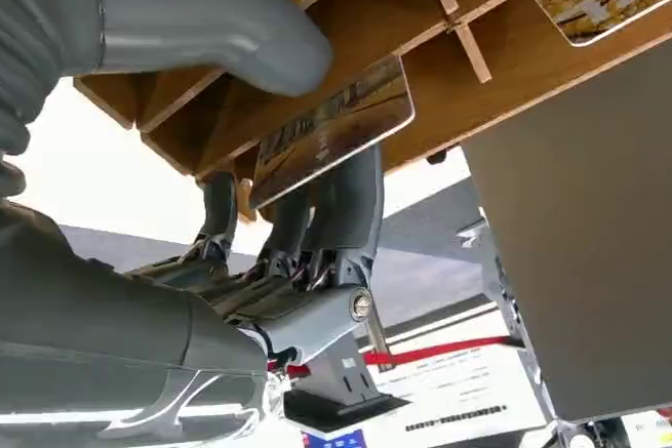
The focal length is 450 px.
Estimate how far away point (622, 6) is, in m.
0.089
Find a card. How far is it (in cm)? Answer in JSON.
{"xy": [336, 130], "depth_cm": 12.4}
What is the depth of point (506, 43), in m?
0.142
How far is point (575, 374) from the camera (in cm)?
22.3
